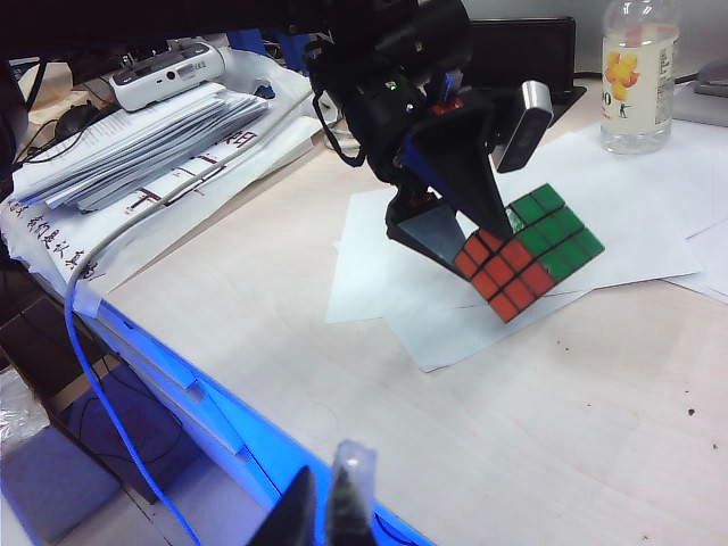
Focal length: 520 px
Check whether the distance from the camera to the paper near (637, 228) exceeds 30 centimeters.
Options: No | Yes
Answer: Yes
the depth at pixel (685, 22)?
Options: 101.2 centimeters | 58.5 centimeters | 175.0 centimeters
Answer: 58.5 centimeters
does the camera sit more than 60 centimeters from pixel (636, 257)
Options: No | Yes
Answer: No
